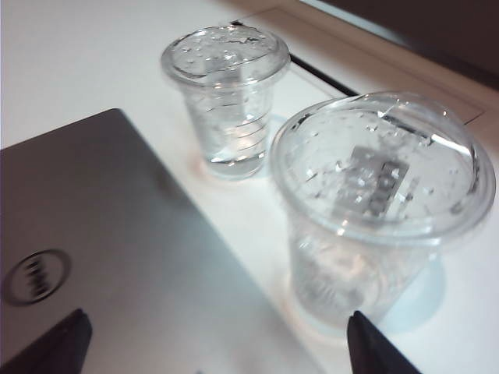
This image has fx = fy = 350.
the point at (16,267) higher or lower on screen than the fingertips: higher
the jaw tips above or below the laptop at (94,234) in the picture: below
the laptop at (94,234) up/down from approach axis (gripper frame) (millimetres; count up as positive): -87
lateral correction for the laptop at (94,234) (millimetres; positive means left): 112
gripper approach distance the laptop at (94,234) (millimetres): 141
